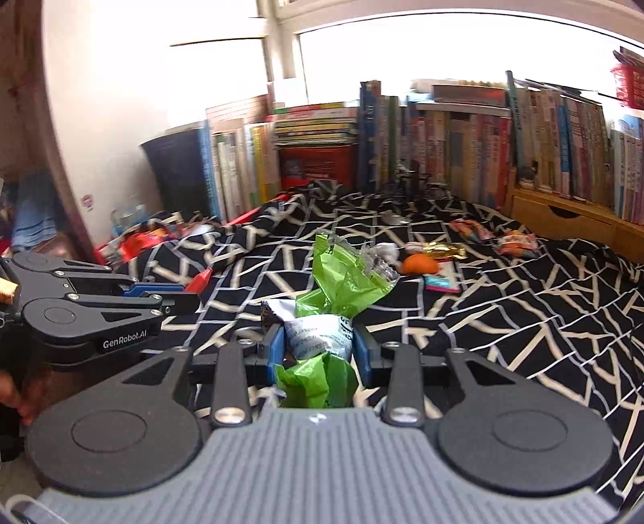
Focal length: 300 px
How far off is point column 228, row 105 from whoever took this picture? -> around 0.798 m
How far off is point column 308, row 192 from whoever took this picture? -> around 0.666 m
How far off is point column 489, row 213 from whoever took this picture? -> around 0.536 m
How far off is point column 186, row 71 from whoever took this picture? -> around 0.668 m
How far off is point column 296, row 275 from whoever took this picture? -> around 0.477 m
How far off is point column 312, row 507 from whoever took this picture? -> around 0.034 m
